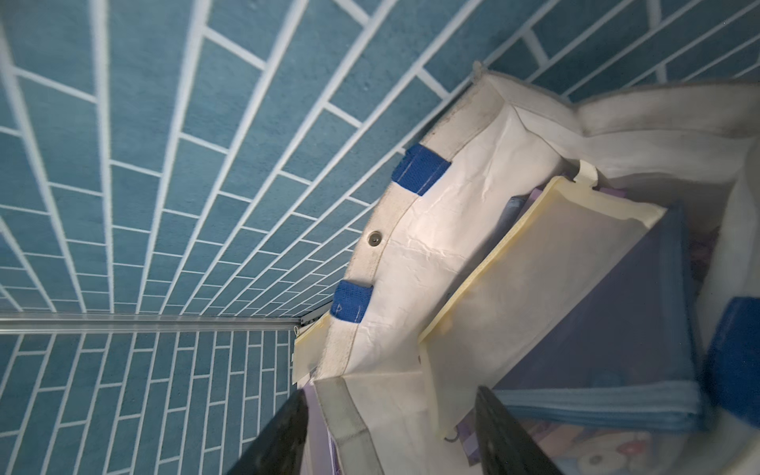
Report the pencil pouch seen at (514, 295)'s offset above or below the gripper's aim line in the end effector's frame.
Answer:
Down by 0.055m.
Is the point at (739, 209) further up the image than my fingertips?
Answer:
Yes.
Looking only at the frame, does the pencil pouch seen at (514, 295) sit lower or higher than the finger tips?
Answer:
Higher.
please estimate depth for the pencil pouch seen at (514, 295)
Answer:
~0.236m.
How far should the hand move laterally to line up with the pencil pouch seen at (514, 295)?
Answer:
Right by 0.115m.
